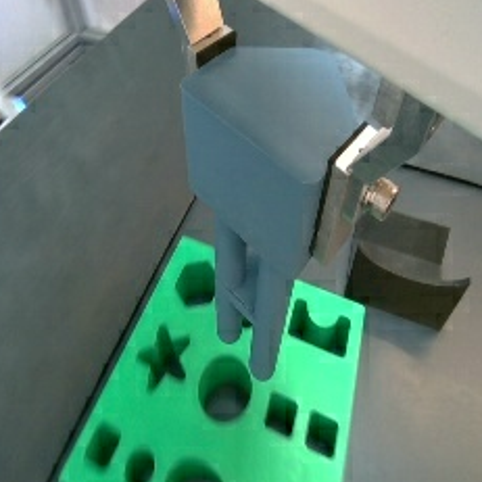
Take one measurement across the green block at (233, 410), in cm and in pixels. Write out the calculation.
Physical size ≈ 23.1 cm
Edges: (116, 364), (345, 454)
Size in the image = √((345 − 116)² + (454 − 364)²) = 246 px
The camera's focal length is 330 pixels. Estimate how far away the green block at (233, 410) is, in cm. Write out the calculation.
Depth = focal length × physical size ÷ size in the image = 330 × 23.1 ÷ 246 = 31.0 cm
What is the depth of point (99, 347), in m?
0.377
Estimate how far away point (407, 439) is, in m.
0.340
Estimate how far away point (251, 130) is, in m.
0.124
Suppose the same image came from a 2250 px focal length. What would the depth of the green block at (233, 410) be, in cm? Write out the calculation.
Depth = focal length × physical size ÷ size in the image = 2250 × 23.1 ÷ 246 = 211.3 cm
